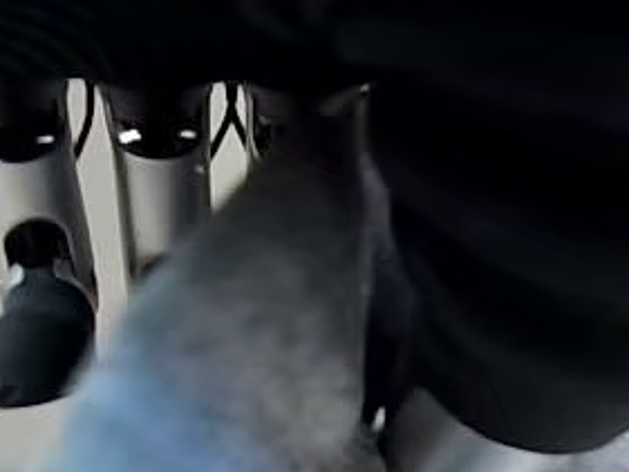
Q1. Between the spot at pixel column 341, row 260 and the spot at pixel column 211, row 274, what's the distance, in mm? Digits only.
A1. 20

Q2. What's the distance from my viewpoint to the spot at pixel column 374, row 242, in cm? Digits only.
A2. 11.1

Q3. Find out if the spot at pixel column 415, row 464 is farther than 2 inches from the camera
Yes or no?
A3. yes

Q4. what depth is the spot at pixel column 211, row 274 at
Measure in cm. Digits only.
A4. 10.1

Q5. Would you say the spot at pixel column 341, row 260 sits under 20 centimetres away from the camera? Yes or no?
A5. yes

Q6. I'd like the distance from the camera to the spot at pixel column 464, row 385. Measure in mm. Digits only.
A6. 82

